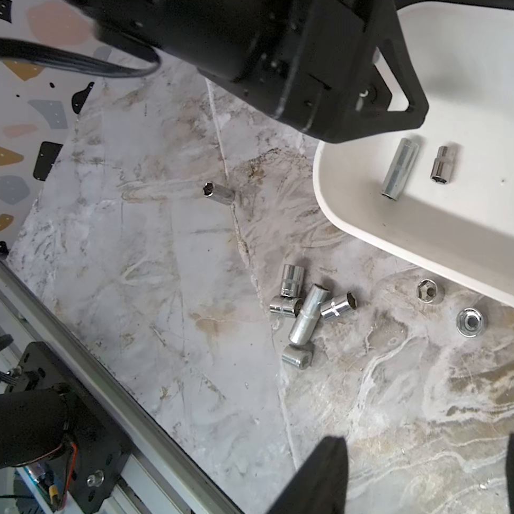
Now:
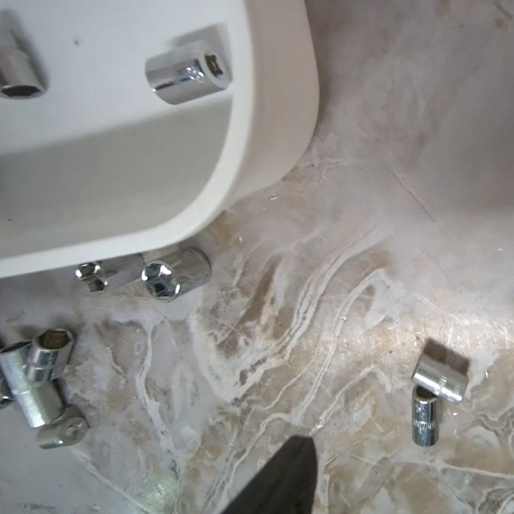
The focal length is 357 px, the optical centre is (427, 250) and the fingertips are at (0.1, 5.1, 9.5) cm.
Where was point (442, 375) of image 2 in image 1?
out of view
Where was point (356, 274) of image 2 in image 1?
out of view
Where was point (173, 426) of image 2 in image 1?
[370, 407]
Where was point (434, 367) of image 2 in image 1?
out of view
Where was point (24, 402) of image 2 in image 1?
[299, 322]
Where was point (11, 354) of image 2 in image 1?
[321, 290]
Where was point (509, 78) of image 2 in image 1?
out of view
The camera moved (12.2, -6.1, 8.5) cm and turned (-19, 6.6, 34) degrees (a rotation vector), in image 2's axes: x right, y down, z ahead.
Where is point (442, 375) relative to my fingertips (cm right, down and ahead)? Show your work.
Match in image 1: out of view, so can't triangulate
Estimated depth ≈ 16.4 cm
Right of the camera ≈ 0.7 cm
Down from the camera ≈ 5.4 cm
Offset = (right, down, depth) - fingertips = (0.7, 5.4, 16.4) - (0.1, 5.1, 9.5) = (0.6, 0.3, 6.9) cm
Between the fingers? no
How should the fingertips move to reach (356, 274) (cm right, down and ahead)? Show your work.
Match in image 1: out of view, so can't triangulate
Estimated depth ≈ 16.9 cm
Right of the camera = (x - centre x) · depth / focal length = (356 - 427) · 16.9 / 357 = -3.4 cm
Down from the camera = (y - centre y) · depth / focal length = (274 - 250) · 16.9 / 357 = 1.1 cm
Offset = (right, down, depth) - fingertips = (-3.4, 1.1, 16.9) - (0.1, 5.1, 9.5) = (-3.5, -4.0, 7.4) cm
Between the fingers? no
